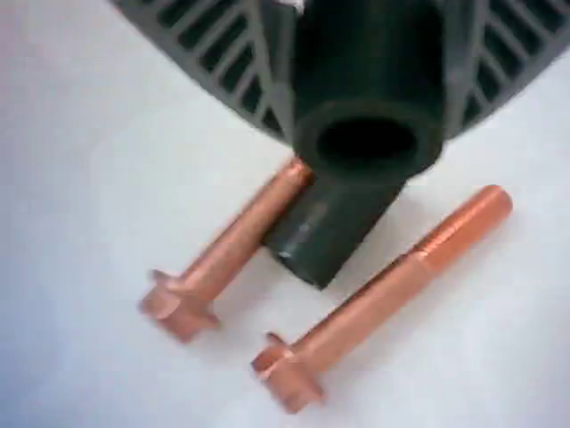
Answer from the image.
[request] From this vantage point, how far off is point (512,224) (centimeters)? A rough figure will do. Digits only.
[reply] 21
